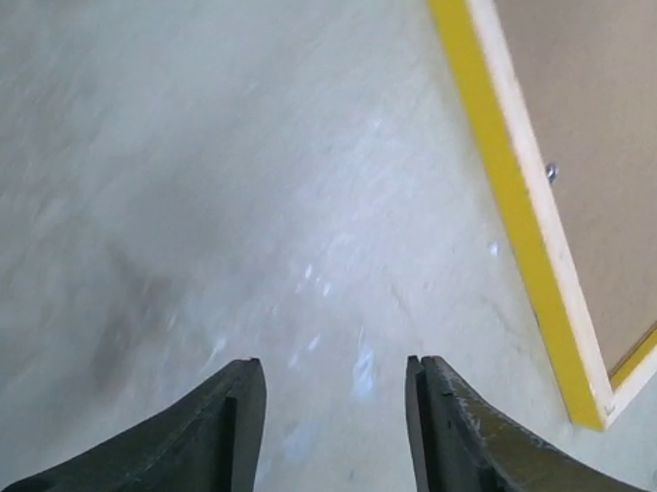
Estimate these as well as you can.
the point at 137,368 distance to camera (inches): 7.6
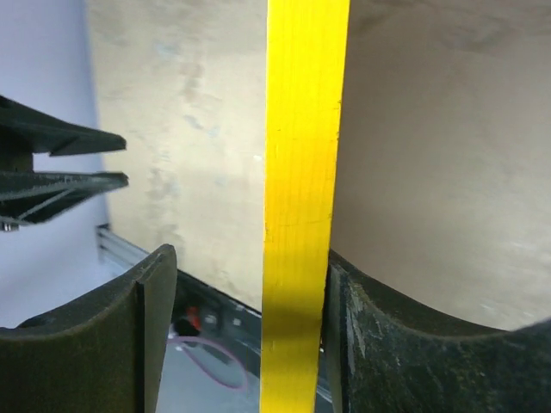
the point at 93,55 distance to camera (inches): 26.0
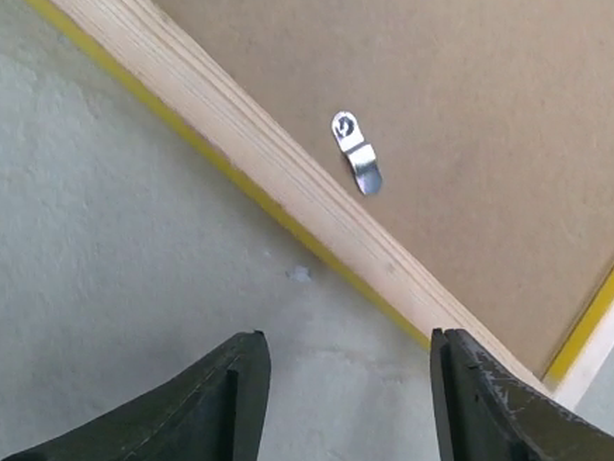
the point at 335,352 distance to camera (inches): 7.3
